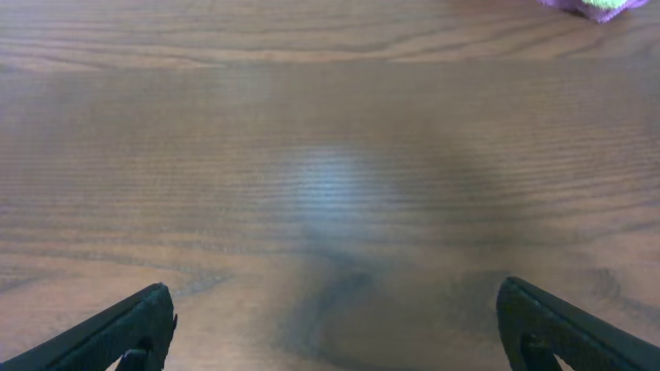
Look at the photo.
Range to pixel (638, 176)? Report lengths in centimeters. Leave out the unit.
21.5
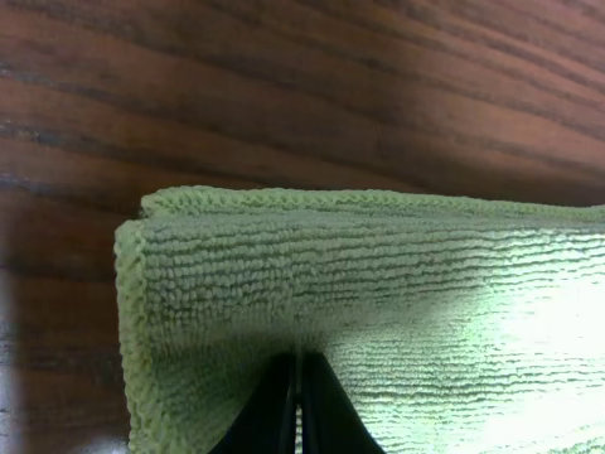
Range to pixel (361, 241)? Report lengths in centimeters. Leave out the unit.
8.6
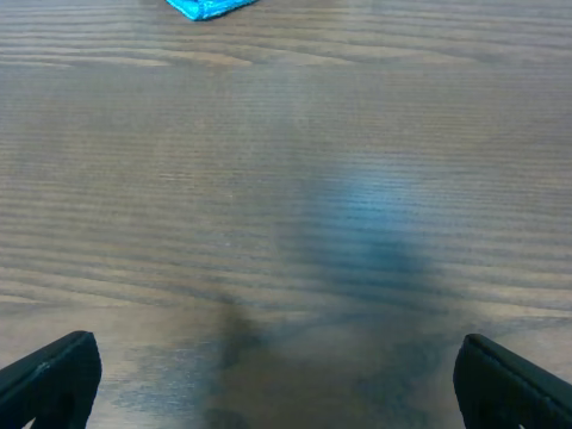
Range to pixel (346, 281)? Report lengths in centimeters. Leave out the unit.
19.4
